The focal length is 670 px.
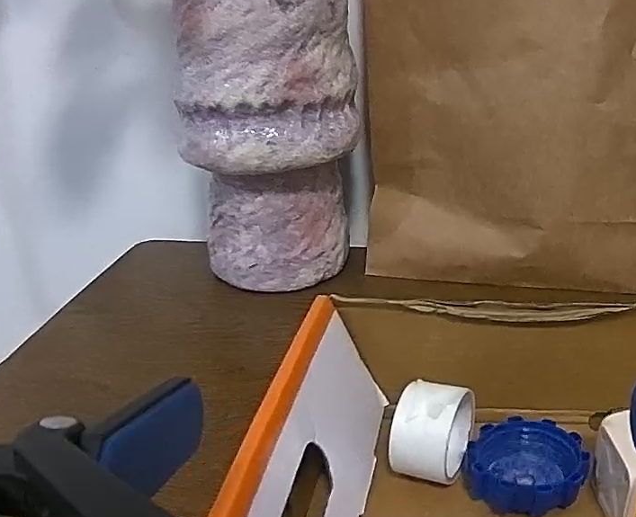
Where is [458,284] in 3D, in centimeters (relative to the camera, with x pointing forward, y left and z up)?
(47.0, -9.9, -1.9)

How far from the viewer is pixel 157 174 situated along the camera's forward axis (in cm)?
60.0

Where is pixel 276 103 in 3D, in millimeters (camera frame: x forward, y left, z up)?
(414, 27, 96)

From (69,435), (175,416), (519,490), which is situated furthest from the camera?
(519,490)

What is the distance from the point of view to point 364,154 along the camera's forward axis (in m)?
0.524

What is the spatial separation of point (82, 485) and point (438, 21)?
42.0cm

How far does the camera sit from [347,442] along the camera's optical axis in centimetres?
28.1

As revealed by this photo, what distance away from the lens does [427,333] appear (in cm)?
31.6

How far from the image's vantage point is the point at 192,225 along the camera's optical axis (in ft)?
1.999

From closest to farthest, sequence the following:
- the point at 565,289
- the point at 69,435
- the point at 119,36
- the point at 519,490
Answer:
1. the point at 69,435
2. the point at 519,490
3. the point at 565,289
4. the point at 119,36

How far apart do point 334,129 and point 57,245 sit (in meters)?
0.371

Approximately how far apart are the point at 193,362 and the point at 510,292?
0.218 metres

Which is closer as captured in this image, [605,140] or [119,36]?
[605,140]

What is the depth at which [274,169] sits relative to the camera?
0.431 m

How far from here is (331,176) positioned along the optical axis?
47.7 cm

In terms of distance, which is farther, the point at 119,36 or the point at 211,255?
the point at 119,36

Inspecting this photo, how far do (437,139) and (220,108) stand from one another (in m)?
0.153

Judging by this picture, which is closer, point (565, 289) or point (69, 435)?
point (69, 435)

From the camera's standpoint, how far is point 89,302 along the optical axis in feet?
1.592

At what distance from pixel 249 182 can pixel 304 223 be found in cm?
4.8

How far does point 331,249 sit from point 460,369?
0.616 ft

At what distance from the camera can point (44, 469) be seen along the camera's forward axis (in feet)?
0.275

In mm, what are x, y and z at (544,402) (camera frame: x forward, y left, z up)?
(318, -112, -74)
